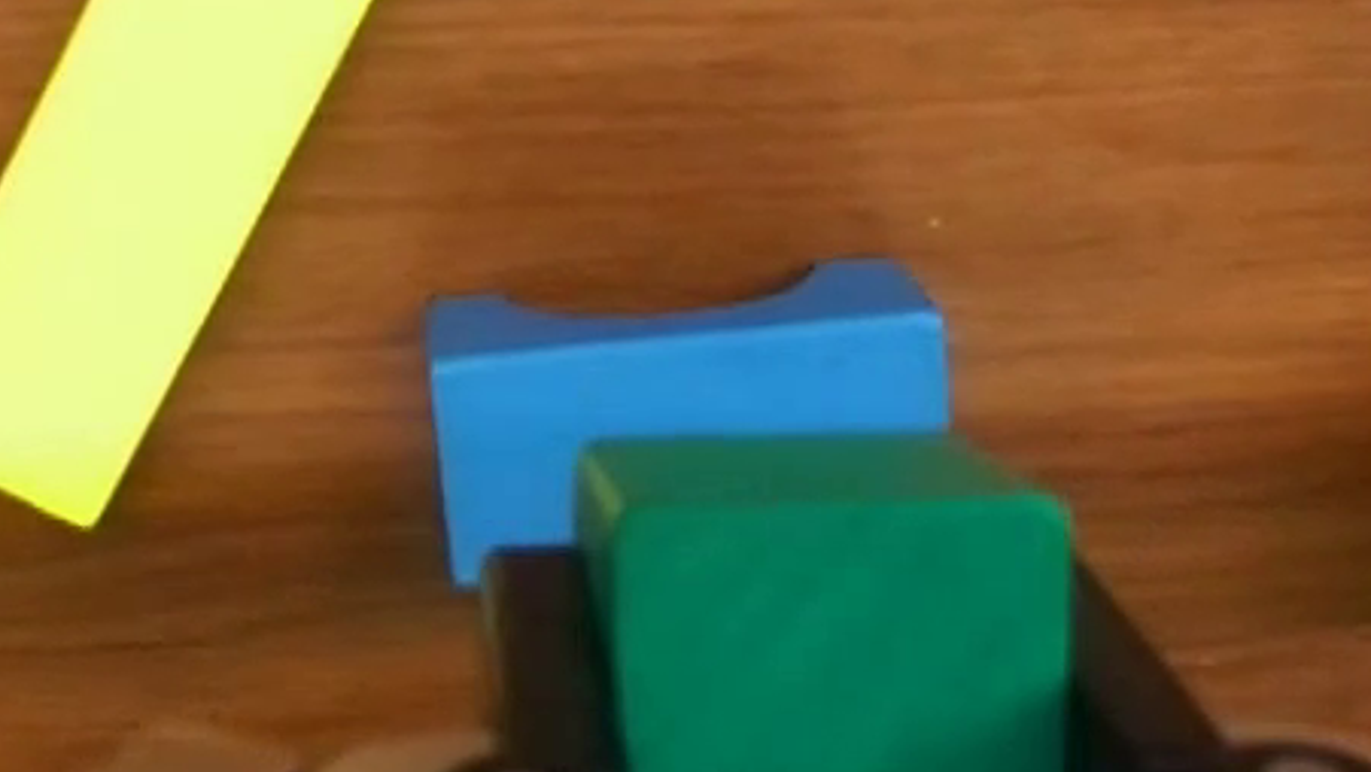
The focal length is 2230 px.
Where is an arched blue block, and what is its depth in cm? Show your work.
Pixel: (816, 360)
Edges: (439, 443), (947, 387)
Apparent size = sqrt((947 - 439)^2 + (443 - 387)^2) = 511 px
Physical size: about 5.8 cm
Distance from the camera = focal length * physical size / apparent size = 2230 * 5.8 / 511 = 25.3 cm
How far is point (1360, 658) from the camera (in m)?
0.30
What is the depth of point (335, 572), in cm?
29.8
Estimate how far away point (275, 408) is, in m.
0.29
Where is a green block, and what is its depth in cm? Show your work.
Pixel: (831, 572)
Edges: (615, 691), (1065, 683)
Apparent size = sqrt((1065 - 615)^2 + (691 - 683)^2) = 450 px
Physical size: about 3.0 cm
Distance from the camera = focal length * physical size / apparent size = 2230 * 3.0 / 450 = 14.9 cm
